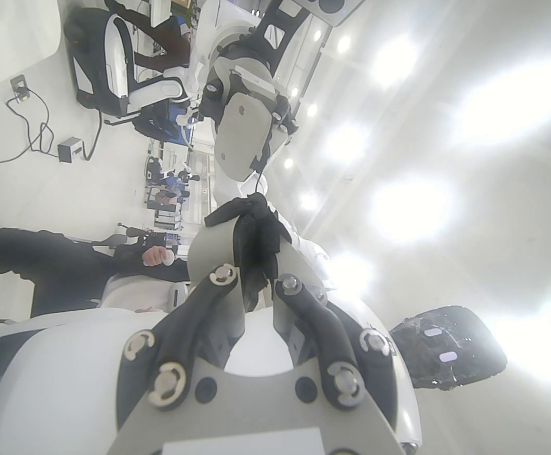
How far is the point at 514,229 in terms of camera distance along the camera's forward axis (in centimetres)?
292.4

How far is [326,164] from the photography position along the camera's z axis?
5.23 metres

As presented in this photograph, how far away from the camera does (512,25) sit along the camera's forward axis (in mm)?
3291

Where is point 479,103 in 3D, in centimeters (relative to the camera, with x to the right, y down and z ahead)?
(283.8, -174.1, 341.9)

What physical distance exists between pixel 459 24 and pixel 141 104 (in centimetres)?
470.8

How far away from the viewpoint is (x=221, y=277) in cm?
9.3

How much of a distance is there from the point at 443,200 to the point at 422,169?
23.60 inches

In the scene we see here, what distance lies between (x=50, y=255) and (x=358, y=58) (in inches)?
229.45

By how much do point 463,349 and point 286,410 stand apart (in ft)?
2.12

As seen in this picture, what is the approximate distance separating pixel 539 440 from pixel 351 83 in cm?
563.1

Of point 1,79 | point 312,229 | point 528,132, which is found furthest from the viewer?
point 312,229

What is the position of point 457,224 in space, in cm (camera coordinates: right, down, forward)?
(251.9, -4.9, 341.4)

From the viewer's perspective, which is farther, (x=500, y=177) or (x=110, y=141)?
(x=500, y=177)

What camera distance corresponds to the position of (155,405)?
55 mm

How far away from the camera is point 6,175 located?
3.845 feet

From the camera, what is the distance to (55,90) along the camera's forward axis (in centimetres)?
149.8

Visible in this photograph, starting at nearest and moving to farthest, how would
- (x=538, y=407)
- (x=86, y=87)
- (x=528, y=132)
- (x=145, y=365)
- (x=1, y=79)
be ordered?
(x=145, y=365) → (x=1, y=79) → (x=86, y=87) → (x=538, y=407) → (x=528, y=132)

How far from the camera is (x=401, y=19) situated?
4152mm

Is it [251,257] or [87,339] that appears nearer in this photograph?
[251,257]

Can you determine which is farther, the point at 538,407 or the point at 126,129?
the point at 126,129

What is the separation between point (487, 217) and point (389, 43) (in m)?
3.44

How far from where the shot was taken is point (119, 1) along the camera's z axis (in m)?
2.19

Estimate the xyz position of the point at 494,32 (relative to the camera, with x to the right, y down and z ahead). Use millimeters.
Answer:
(3033, -2715, 3386)
